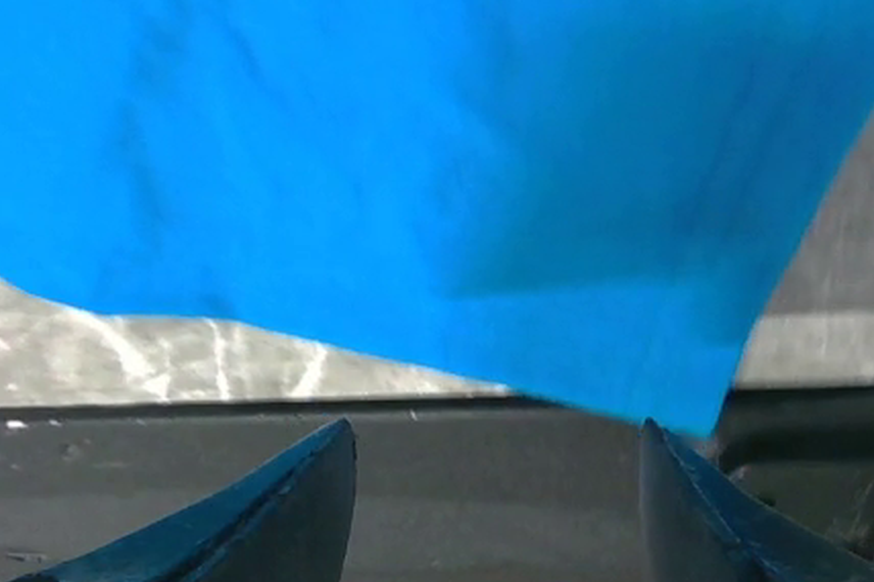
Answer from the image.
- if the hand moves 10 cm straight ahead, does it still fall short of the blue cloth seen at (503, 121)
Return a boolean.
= False
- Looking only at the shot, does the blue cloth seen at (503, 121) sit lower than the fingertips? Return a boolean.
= False
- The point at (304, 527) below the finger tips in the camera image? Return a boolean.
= True
